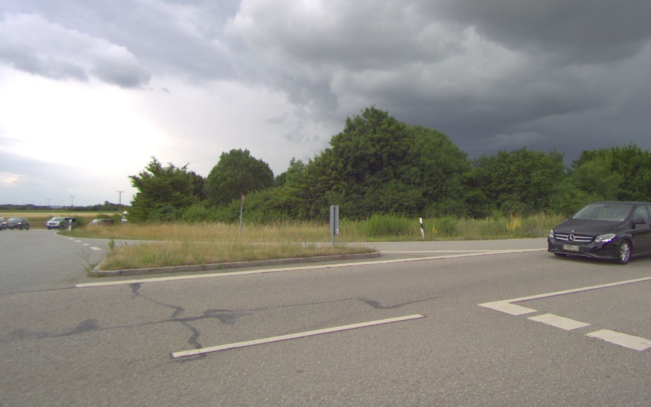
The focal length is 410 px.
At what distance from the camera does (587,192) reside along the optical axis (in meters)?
29.2

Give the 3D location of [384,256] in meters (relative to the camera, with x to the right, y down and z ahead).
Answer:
(1.48, 1.28, 10.27)

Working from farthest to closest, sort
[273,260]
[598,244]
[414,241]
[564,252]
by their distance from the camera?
[414,241] > [564,252] > [598,244] > [273,260]

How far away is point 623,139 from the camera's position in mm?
37637

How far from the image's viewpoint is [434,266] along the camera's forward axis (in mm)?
8989

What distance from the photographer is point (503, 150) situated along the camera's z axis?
3371 centimetres

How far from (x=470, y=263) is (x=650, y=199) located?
3511cm

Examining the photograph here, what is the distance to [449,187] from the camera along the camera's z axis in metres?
30.2

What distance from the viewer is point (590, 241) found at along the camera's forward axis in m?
10.8

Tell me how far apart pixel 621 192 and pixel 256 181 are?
111 feet

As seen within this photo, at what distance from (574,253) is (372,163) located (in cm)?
2207

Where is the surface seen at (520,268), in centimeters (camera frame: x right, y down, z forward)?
(421, 134, 884)

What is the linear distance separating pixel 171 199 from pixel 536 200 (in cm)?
3074

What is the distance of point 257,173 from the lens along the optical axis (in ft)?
141

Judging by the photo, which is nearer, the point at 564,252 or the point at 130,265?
the point at 130,265

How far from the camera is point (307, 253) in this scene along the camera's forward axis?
999 centimetres

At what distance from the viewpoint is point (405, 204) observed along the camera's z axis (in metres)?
29.0

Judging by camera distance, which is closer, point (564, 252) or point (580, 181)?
point (564, 252)

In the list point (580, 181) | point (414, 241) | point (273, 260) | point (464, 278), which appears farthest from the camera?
point (580, 181)

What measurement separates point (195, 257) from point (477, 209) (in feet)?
86.9

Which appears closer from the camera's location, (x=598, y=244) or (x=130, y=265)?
(x=130, y=265)

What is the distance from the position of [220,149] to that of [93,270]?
1479 inches

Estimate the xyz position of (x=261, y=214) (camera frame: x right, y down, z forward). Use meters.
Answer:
(-5.13, 0.84, 33.19)
